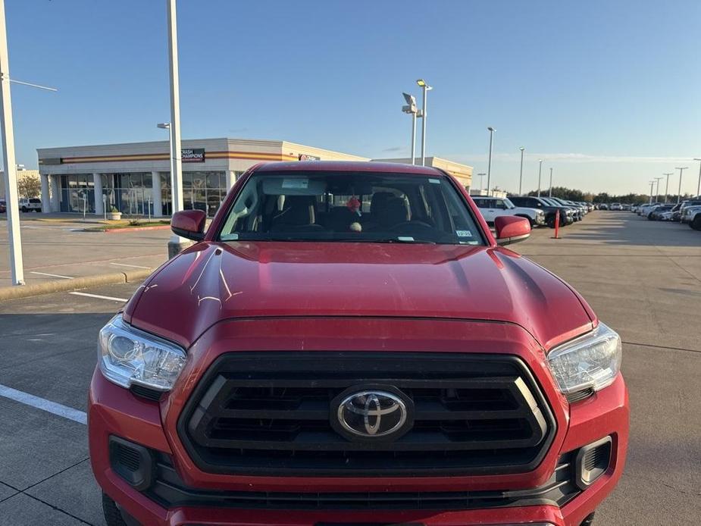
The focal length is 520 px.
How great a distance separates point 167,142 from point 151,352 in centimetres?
4158

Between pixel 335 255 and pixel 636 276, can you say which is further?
pixel 636 276

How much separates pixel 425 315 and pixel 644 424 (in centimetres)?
297

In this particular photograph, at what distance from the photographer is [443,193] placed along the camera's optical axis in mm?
3668

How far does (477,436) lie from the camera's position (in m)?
1.72

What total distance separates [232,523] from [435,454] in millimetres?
689

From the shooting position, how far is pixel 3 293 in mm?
8109

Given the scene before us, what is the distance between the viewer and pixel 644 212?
2328 inches

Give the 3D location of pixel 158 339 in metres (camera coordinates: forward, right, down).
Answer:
(1.87, -0.69, 0.28)

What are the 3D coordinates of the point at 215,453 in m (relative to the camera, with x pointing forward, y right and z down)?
(1.70, -0.44, 0.63)

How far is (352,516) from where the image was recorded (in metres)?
1.67

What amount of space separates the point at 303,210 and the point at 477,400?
2.02 meters

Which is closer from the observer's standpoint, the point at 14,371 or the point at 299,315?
the point at 299,315

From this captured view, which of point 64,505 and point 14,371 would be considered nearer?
point 64,505

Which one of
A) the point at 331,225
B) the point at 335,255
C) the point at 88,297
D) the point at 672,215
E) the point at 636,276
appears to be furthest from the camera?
the point at 672,215

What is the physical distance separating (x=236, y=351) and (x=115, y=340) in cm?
65

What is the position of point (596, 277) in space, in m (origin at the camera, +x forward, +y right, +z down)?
(11.14, 5.30, 0.30)

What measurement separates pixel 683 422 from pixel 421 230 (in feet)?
8.33

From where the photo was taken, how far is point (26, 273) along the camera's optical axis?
10.3 m

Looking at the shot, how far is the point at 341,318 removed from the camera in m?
1.73

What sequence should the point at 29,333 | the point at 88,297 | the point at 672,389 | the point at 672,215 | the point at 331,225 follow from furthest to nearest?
the point at 672,215
the point at 88,297
the point at 29,333
the point at 672,389
the point at 331,225

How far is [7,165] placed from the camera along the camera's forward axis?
8836 mm

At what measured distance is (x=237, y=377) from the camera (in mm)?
1641
